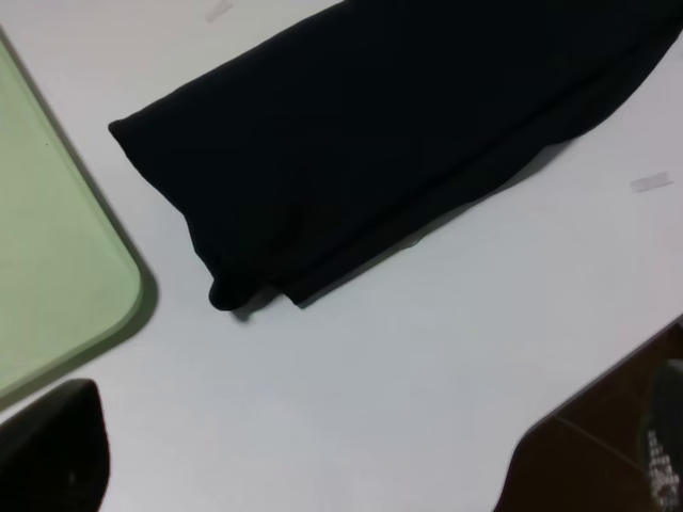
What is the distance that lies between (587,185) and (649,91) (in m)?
0.105

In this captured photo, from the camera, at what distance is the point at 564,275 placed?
0.407m

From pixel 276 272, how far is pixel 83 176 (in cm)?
16.5

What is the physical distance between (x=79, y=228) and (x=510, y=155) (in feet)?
0.972

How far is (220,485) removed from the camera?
0.350m

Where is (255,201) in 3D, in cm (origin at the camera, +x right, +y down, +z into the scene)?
(-5.7, -3.5, 43.9)

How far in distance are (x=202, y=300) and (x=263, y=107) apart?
0.492 ft

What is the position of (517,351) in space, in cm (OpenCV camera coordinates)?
(10.4, 5.8, 38.3)

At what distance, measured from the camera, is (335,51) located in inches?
18.76

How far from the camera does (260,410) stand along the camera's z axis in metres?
0.371

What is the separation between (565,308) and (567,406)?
0.196 feet

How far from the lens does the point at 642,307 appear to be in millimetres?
394

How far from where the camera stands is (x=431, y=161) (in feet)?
1.474

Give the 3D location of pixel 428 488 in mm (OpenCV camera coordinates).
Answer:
(46, 124, 345)

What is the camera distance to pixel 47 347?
0.393 m

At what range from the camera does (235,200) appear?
1.445 ft

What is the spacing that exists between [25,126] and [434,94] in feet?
0.998

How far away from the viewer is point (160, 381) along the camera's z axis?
383mm
